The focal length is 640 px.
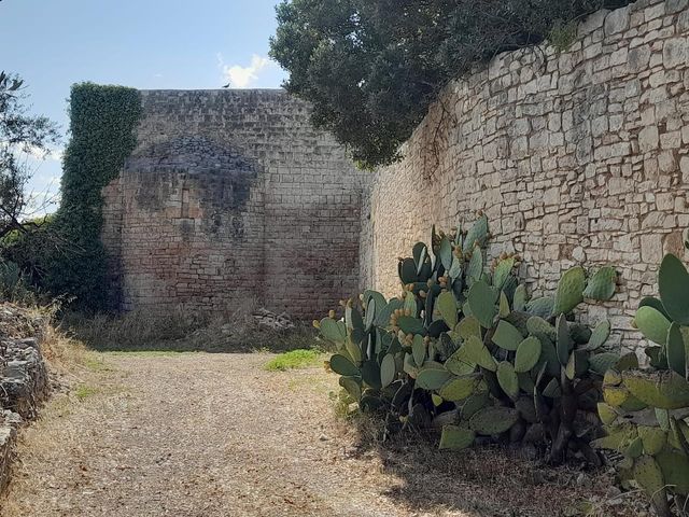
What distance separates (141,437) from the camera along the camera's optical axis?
585 cm

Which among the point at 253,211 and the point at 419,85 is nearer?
the point at 419,85

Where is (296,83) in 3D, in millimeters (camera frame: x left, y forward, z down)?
(692, 9258, -2525)

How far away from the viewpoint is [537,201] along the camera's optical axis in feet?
18.5

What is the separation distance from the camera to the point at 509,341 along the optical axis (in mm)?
4895

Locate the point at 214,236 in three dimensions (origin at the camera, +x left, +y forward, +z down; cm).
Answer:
(307, 1518, -52)

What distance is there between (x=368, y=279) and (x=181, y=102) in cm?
658

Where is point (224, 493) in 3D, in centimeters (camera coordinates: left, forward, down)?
(84, 447, 164)

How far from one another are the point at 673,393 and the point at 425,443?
7.91 ft

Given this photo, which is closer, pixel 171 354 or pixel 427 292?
pixel 427 292

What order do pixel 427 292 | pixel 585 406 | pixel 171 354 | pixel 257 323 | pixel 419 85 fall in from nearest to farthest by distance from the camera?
pixel 585 406, pixel 427 292, pixel 419 85, pixel 171 354, pixel 257 323

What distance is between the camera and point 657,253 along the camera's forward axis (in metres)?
4.48

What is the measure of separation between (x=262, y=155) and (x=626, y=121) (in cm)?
1201

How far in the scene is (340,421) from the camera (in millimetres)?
6266

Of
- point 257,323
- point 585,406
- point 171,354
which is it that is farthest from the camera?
point 257,323

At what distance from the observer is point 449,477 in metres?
4.78

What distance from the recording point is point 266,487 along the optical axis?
463 centimetres

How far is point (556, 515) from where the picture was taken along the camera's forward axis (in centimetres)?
401

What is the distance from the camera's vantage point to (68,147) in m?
15.8

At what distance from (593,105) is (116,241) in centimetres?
1311

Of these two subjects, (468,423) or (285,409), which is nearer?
(468,423)

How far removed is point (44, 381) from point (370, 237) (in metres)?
8.29

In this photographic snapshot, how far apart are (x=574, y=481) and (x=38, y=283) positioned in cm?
1364
